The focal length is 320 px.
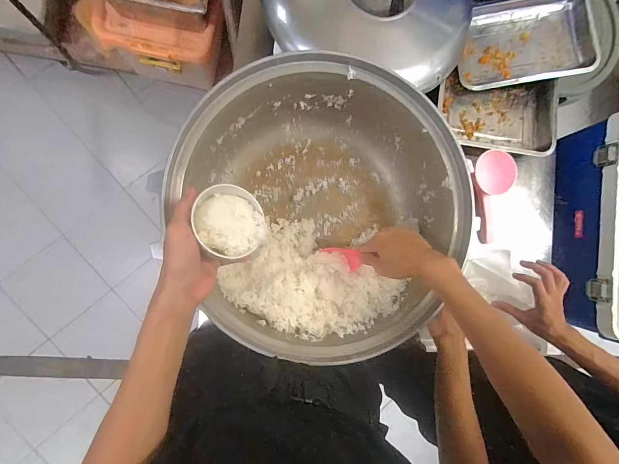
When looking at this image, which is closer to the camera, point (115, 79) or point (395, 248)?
point (395, 248)

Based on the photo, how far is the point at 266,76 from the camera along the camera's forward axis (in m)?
0.495

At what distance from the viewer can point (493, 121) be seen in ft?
2.483

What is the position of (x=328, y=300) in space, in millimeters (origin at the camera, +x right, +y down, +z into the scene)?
(34, 124, 577)

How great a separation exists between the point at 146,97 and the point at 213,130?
43.48 inches

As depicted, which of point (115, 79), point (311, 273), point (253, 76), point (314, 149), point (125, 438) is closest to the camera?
point (125, 438)

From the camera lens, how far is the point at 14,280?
1291mm

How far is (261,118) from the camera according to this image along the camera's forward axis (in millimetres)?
641

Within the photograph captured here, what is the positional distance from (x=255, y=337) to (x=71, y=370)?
1497 mm

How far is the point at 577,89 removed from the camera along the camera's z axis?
1.163 meters

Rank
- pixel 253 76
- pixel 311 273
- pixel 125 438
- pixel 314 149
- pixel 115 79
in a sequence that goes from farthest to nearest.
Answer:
pixel 115 79 → pixel 314 149 → pixel 311 273 → pixel 253 76 → pixel 125 438

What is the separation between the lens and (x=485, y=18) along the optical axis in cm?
75.0

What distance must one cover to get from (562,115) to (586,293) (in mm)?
1436

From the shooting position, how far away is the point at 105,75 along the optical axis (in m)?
1.268

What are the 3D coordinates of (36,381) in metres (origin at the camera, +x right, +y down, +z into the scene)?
(-1.187, 0.652, 1.412)

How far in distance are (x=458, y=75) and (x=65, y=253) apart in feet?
5.153

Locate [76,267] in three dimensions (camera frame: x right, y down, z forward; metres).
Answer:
(-0.981, 0.151, 1.362)

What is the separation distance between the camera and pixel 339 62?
0.508 m

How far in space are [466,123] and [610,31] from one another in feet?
2.892

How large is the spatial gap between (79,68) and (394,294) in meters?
1.373

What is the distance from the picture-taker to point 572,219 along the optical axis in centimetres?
77.5

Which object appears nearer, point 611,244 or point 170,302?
point 170,302

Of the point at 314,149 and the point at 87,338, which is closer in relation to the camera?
the point at 314,149
